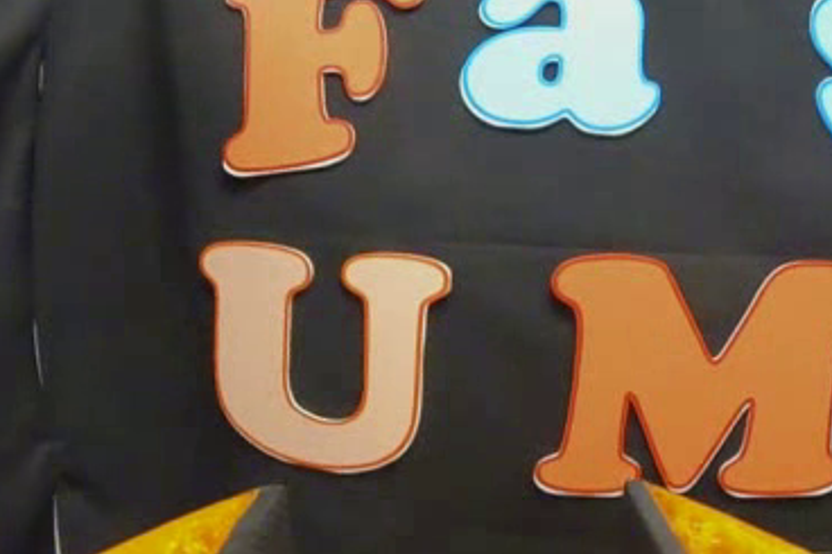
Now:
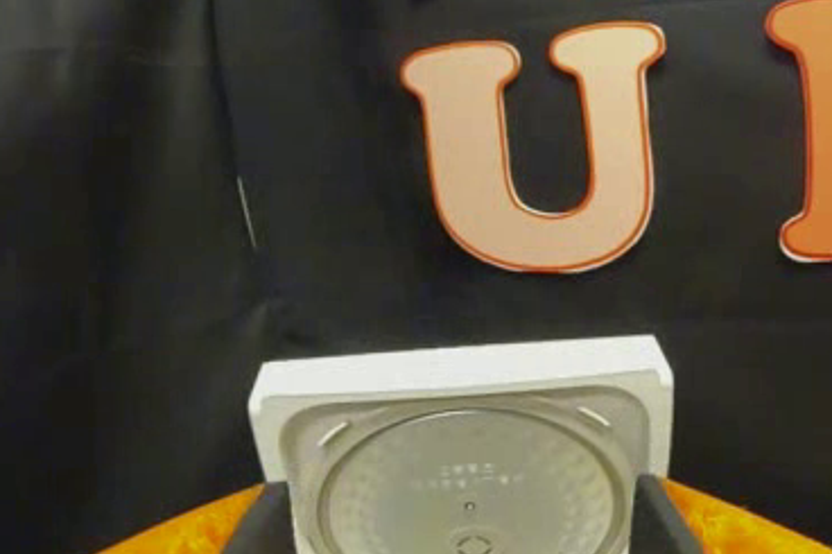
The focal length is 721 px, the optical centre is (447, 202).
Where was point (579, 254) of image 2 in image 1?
[346, 458]
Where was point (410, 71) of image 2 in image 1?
[209, 260]
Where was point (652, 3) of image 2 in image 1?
[447, 239]
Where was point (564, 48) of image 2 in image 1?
[355, 270]
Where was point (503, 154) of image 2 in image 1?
[284, 357]
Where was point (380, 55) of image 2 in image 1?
[186, 235]
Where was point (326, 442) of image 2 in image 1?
out of view
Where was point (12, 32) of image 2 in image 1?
out of view
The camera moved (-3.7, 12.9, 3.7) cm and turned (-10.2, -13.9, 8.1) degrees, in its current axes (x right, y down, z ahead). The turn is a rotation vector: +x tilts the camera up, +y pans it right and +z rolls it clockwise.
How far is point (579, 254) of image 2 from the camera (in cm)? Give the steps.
In image 1: (346, 458)
Lens distortion: too large to triangulate
Estimated depth ≈ 81.0 cm
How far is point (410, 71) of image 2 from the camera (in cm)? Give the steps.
In image 1: (209, 260)
Lens distortion: too large to triangulate
Estimated depth ≈ 91.9 cm
